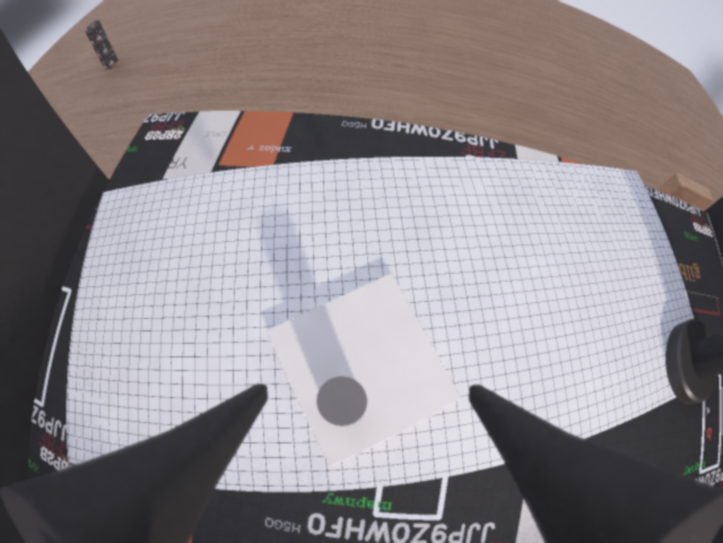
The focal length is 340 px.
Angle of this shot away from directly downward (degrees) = 23
